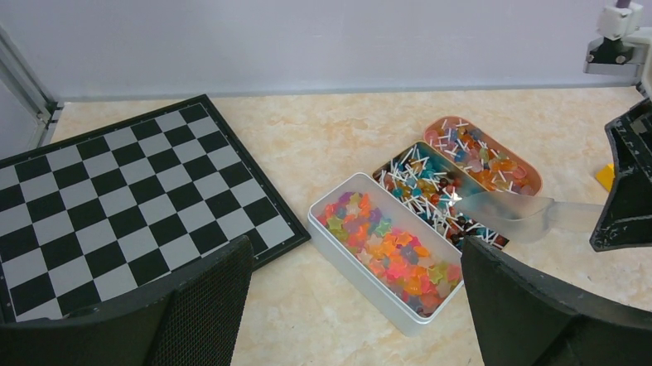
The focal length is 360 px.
Relative to the jaws, the side-to-side position of the checkerboard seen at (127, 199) is 29cm left.
The forward offset of the checkerboard from the gripper's fingertips along the tool axis is 21cm.
